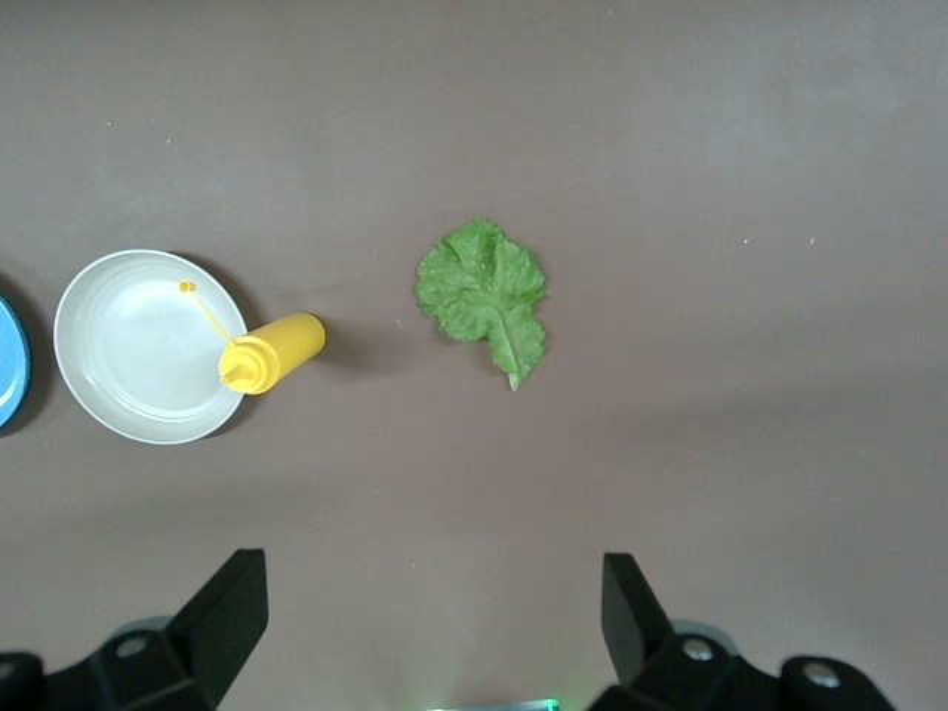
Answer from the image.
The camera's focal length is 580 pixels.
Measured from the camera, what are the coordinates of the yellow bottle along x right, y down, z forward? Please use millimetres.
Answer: (-169, 1, 441)
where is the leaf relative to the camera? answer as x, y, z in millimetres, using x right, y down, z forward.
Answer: (1, -71, 559)
